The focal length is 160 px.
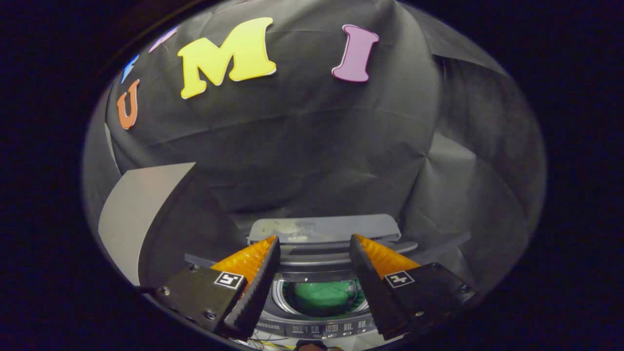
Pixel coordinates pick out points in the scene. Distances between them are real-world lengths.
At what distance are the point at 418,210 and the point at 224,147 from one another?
812mm

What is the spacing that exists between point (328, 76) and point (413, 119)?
0.327m

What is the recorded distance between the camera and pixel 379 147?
52.6 cm

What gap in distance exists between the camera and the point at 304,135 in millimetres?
472

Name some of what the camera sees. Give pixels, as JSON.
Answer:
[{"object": "pale grey panel", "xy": [136, 214]}, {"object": "small grey washing machine", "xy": [316, 325]}]

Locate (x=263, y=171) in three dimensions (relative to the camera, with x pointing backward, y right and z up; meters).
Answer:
(-0.544, -0.189, 0.026)

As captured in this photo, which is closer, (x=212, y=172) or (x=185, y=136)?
(x=185, y=136)

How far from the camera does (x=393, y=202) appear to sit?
24.93 inches

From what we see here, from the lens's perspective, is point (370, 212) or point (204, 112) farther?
point (370, 212)

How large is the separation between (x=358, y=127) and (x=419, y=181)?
36.6 cm

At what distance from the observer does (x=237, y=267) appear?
82mm

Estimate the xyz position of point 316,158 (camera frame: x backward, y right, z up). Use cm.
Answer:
(-54.2, -0.1, 7.8)

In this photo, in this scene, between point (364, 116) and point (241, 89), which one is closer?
point (241, 89)

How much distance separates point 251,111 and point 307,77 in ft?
0.614

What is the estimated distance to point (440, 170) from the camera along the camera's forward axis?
471 millimetres

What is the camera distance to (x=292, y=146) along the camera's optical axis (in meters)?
0.494

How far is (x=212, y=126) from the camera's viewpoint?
37.6 centimetres

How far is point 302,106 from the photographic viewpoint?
1.304 ft
